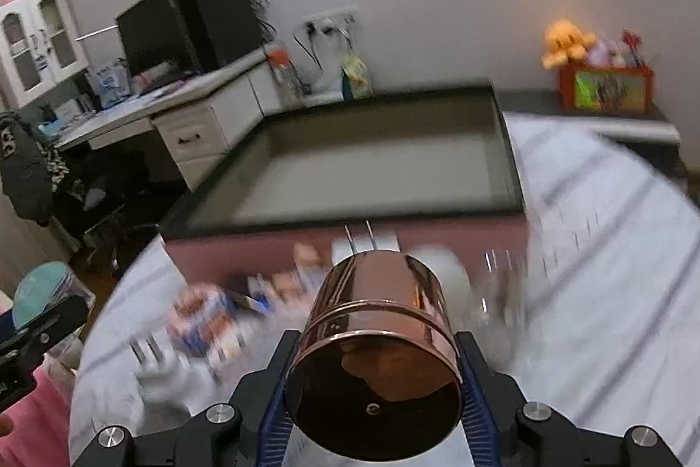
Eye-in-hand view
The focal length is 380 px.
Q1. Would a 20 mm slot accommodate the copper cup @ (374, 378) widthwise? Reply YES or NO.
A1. NO.

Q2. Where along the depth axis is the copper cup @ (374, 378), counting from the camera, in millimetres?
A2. 87

